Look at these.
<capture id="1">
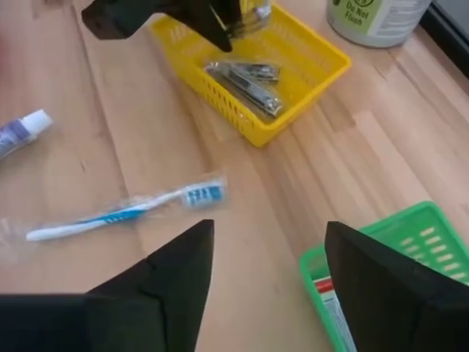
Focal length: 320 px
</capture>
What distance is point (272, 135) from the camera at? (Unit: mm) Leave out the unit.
280
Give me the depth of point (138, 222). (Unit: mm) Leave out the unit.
268
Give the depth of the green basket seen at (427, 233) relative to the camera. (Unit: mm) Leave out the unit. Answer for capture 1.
230
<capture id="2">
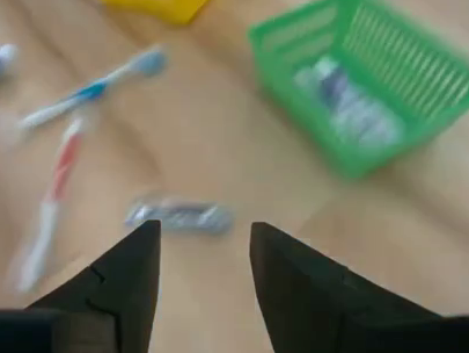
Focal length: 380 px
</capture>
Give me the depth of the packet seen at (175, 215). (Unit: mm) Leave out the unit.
294
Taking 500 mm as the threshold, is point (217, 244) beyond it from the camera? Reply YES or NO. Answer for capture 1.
NO
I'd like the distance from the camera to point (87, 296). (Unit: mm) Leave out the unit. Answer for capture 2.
60
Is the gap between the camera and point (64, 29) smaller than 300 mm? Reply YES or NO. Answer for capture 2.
NO
